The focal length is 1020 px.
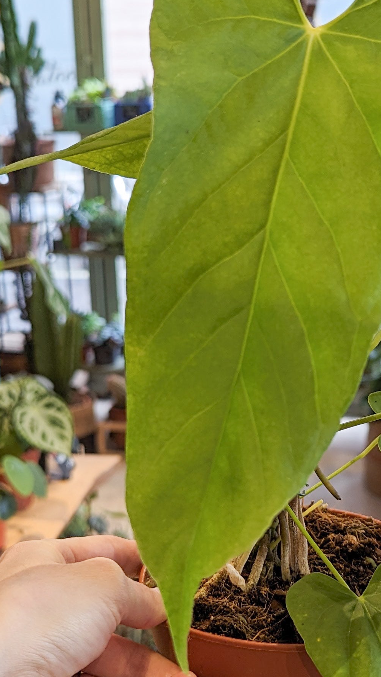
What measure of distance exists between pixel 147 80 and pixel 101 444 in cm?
154

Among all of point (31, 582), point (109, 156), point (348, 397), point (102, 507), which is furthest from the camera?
point (102, 507)

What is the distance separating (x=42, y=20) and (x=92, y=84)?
1.59ft

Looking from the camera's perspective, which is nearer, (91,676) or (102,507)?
(91,676)

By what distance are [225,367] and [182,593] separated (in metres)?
0.09

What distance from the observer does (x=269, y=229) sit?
1.29ft

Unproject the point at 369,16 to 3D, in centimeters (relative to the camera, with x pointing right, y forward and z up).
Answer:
(7, 42, 13)

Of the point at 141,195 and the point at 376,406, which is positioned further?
the point at 376,406

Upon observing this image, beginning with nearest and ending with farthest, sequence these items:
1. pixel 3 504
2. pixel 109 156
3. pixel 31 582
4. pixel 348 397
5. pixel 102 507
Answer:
pixel 348 397
pixel 109 156
pixel 31 582
pixel 3 504
pixel 102 507

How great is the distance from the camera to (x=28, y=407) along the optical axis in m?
1.99

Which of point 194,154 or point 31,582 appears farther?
point 31,582

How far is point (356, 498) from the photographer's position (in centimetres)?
342

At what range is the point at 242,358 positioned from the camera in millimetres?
388

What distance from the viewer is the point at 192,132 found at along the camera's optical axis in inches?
15.7

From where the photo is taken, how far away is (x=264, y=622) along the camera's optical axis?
0.60 m

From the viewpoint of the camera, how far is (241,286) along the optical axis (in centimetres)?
39

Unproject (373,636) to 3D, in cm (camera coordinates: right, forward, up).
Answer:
(9, 52, -15)

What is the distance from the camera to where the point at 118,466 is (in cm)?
307

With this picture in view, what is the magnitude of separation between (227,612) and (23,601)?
0.45 ft

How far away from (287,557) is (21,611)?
6.9 inches

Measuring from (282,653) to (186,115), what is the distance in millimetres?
309

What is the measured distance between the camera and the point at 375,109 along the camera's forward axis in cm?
40

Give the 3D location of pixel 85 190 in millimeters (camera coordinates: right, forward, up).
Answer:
(-464, 4641, 660)
